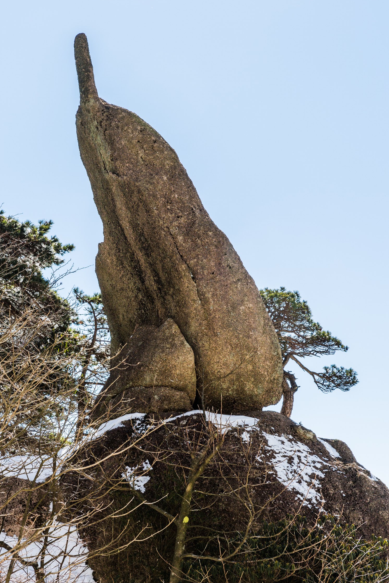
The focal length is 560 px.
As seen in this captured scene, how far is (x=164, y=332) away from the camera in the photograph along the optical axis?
10.9m

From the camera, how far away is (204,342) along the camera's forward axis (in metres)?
10.9

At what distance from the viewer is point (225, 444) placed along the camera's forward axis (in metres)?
9.40

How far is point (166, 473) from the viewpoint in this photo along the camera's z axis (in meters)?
8.99

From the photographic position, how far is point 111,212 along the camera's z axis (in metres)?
12.3

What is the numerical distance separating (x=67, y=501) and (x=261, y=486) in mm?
3052

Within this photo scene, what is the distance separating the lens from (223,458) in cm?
888

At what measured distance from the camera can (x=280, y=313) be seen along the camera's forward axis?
53.0 ft

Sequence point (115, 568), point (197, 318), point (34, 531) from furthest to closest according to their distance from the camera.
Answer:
1. point (197, 318)
2. point (115, 568)
3. point (34, 531)

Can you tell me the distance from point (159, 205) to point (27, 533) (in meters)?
6.95

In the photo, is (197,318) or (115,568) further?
(197,318)

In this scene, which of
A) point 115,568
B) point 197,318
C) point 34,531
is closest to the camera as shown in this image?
point 34,531

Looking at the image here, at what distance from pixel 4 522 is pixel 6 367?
8.81 feet

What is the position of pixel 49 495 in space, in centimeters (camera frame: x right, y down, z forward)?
(-227, 319, 869)

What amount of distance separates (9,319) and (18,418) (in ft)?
8.70

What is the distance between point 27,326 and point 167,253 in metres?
3.09

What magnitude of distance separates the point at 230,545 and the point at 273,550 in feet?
2.05

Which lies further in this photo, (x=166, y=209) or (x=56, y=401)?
(x=166, y=209)

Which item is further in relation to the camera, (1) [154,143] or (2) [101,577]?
(1) [154,143]

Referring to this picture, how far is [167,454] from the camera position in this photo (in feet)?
30.3

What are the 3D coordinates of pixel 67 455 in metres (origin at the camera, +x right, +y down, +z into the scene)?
(-1.90, 2.47, 8.36)

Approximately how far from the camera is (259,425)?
32.9ft

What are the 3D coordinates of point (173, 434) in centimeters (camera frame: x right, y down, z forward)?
(-36, 241, 943)
